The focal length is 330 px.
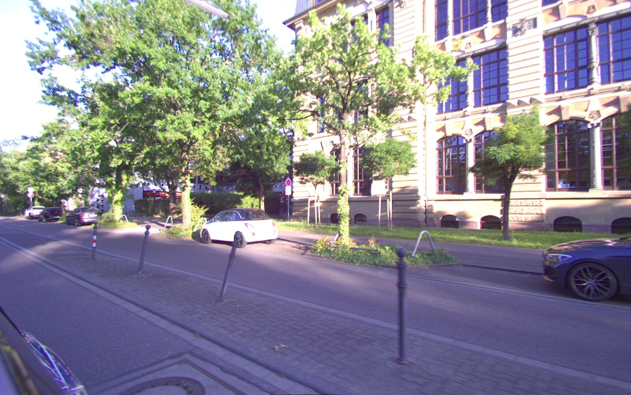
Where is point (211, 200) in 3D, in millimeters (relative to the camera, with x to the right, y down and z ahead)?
(-9585, 425, 31730)

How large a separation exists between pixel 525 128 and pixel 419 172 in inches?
316

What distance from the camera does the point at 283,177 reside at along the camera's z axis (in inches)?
913

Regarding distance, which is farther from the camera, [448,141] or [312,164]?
[448,141]

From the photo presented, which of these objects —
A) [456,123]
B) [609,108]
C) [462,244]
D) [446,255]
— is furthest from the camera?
[456,123]

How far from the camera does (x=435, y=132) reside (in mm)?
20505

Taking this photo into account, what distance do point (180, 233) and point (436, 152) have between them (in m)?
15.7

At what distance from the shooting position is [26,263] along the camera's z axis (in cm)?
863

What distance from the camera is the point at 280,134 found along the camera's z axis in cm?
1697

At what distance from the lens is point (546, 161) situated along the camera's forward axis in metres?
11.6

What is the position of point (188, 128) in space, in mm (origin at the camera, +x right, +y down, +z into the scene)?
(-4631, -2494, 12398)

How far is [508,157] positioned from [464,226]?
8026mm

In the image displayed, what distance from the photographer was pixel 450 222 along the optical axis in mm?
19926

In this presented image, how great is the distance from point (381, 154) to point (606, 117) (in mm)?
10759

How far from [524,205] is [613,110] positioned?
553cm

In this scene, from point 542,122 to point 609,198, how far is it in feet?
20.7

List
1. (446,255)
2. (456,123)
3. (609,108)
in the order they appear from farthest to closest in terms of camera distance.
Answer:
(456,123) → (609,108) → (446,255)

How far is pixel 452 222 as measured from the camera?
19.8 m

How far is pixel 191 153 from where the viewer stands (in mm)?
21724

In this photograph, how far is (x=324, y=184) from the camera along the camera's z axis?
20.3 meters

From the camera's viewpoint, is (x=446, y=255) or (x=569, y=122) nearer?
(x=446, y=255)

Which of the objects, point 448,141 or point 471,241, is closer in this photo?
point 471,241

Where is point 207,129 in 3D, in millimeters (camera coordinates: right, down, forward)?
(-4069, -2568, 12928)
